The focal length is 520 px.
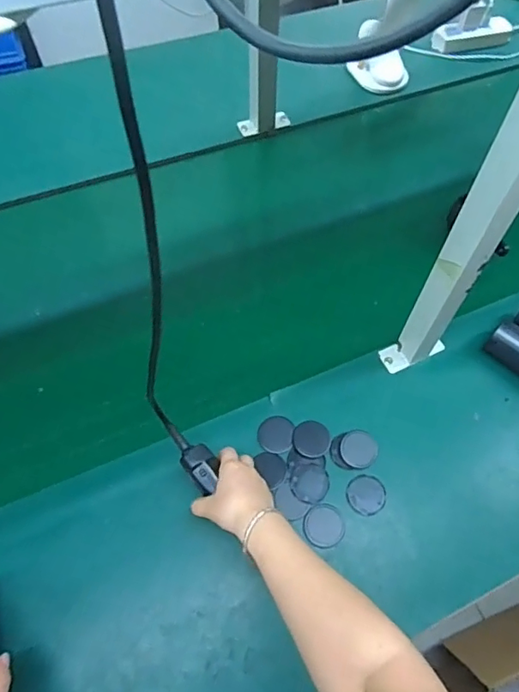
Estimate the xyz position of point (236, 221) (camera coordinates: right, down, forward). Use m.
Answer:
(-0.045, -0.263, 1.098)

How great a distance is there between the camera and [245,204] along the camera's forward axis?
3.545 ft

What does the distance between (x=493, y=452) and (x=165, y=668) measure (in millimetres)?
487

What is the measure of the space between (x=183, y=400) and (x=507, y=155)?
49.1 cm

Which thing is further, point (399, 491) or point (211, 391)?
point (211, 391)

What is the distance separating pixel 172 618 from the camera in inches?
23.82

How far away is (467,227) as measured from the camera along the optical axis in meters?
0.508

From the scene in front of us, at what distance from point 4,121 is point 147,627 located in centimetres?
104.4

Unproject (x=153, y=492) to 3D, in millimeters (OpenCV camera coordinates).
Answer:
(-131, 184, 662)

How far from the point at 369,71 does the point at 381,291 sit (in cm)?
53.9

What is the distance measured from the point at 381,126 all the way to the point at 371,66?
13.3 cm

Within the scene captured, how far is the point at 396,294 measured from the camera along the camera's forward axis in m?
0.798

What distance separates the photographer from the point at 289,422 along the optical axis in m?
0.708

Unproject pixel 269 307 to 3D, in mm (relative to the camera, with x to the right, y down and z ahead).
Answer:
(19, -60, 809)

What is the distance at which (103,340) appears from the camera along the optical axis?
75.0 cm

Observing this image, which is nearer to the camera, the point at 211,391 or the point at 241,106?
the point at 211,391

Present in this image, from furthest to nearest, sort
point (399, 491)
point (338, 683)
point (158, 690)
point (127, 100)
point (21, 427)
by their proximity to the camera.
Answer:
point (21, 427) > point (399, 491) > point (158, 690) > point (338, 683) > point (127, 100)

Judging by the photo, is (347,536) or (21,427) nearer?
(347,536)

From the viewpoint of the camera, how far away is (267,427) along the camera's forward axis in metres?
0.705

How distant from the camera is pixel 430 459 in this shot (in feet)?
2.263

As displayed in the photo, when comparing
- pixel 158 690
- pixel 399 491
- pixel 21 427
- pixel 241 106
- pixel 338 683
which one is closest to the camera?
pixel 338 683

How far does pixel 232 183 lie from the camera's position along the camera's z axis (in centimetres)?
104.3

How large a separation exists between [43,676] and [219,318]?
484 millimetres
